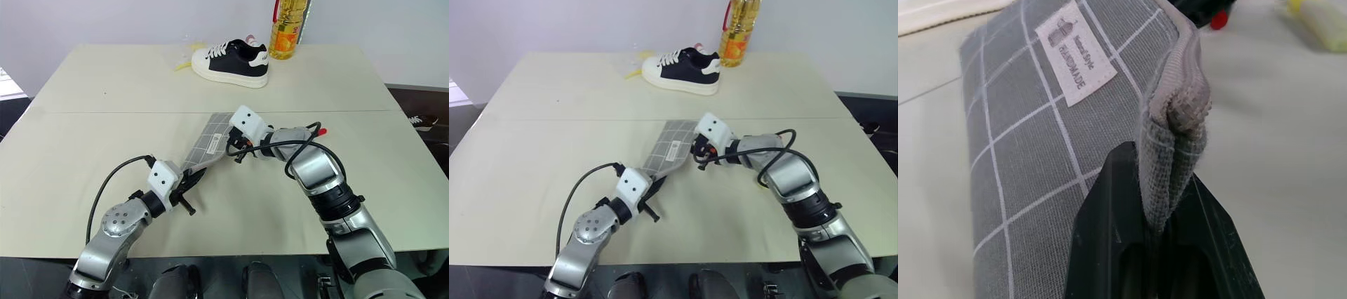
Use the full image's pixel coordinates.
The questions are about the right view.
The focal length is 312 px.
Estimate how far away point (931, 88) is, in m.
0.25
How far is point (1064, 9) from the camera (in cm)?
15.7
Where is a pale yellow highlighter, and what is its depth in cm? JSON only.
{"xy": [1324, 12], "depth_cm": 27.3}
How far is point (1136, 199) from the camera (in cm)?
6.3
